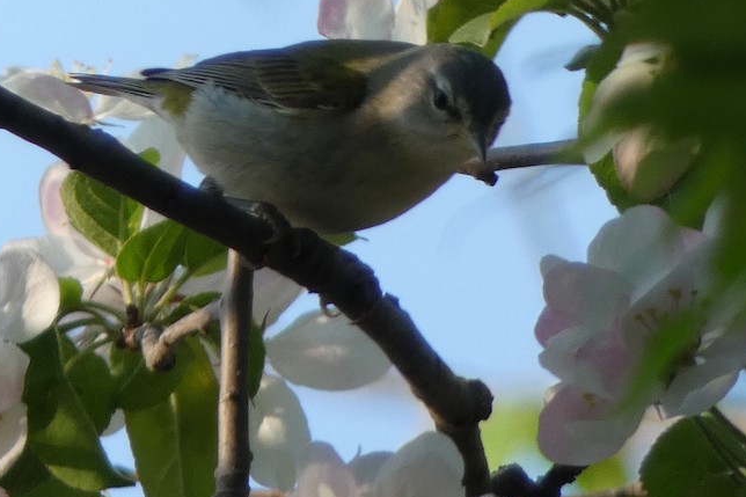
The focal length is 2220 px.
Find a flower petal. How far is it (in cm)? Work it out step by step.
Position in the image: (326, 353)
Opposite edges: (267, 343), (389, 364)
Apparent size = √((389 − 267)² + (364 − 343)²) = 124 px
Actual size ≈ 2.6 cm
Depth = focal length × actual size / apparent size = 2220 × 2.6 / 124 = 46.5 cm
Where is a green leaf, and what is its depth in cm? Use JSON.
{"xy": [178, 452], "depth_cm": 44.3}
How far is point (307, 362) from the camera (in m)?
0.47
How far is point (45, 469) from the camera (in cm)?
41.6
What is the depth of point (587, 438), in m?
0.36
